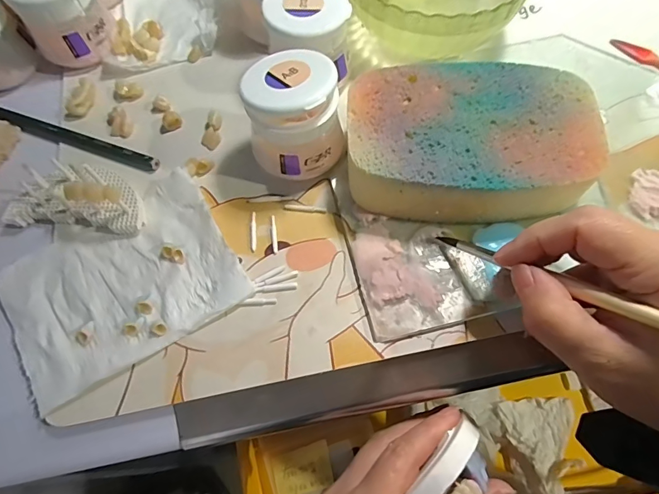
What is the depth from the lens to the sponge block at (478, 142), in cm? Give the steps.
Edges: (346, 138), (607, 138)
Actual span parallel to the image plane ≈ 14.7 cm
Apparent span = 607 − 346 = 261 px
Focal length ≈ 420 px
Distance = focal length × actual span ÷ apparent span = 420 × 14.7 ÷ 261 = 23.7 cm
